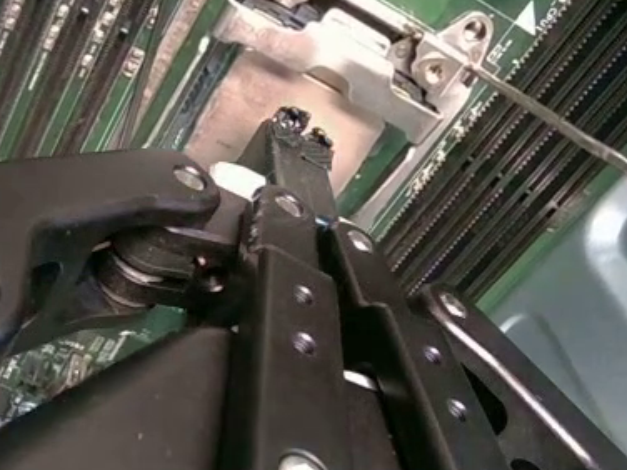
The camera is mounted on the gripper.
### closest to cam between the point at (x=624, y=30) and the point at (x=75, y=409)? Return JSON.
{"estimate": "point at (x=75, y=409)"}

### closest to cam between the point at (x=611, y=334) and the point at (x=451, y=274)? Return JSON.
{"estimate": "point at (x=611, y=334)"}

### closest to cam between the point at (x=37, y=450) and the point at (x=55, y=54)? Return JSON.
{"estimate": "point at (x=37, y=450)"}

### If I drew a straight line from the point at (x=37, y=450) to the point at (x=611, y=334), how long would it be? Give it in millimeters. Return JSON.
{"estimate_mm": 156}

